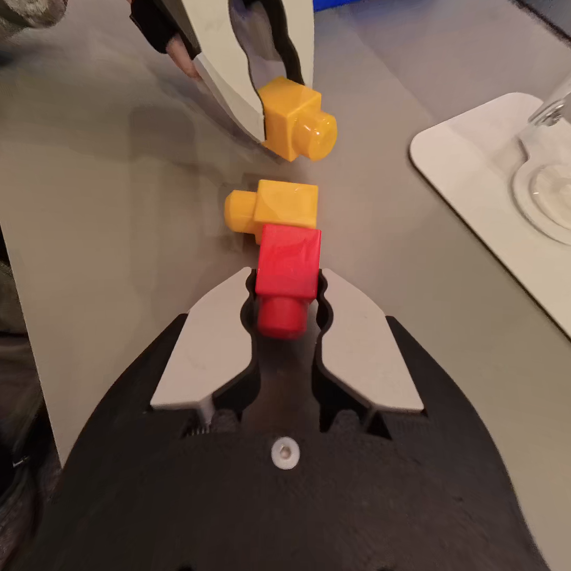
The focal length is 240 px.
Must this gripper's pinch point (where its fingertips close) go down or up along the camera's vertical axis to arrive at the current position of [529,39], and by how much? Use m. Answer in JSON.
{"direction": "up", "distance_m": 0.273}

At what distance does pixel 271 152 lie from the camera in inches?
7.85

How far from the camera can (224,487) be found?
4.5cm

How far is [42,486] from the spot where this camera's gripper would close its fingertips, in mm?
251

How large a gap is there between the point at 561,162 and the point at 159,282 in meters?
0.34

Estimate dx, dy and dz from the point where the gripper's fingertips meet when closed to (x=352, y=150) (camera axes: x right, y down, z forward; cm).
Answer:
(5.8, -10.9, 6.1)

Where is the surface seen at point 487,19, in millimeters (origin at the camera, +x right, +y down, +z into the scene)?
(239, -314, 283)

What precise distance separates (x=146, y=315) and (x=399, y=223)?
0.19m

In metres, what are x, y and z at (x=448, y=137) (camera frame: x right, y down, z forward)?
(0.145, -0.131, 0.213)

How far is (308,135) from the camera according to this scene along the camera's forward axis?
14.7 cm

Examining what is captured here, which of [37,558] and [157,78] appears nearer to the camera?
[37,558]

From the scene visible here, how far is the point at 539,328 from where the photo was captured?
0.17 m

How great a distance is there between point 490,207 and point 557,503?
0.19 meters

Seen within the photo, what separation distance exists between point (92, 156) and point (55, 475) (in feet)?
0.84

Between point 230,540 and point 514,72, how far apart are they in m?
0.42

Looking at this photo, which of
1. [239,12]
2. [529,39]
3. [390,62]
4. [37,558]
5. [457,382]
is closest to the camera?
[37,558]

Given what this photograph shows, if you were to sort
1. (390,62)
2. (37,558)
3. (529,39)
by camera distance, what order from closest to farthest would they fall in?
(37,558)
(390,62)
(529,39)

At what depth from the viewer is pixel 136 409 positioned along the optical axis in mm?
62

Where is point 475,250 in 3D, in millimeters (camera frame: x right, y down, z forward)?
(145, -27, 182)

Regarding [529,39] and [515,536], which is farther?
[529,39]

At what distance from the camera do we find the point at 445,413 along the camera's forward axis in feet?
0.20

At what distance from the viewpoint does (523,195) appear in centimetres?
19.1

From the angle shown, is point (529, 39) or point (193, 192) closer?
point (193, 192)

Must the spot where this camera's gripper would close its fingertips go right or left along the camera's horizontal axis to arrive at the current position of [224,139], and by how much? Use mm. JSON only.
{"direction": "left", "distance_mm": 51}

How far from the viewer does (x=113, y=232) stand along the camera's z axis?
168 mm

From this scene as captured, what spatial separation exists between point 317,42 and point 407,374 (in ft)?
1.08

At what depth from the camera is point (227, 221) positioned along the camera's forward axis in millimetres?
155
